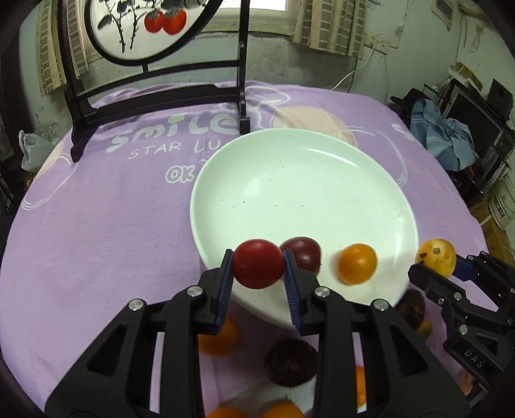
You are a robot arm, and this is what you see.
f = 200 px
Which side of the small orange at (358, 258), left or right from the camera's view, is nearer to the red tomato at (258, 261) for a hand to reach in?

Left.

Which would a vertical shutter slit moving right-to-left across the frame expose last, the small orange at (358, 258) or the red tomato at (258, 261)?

The red tomato.

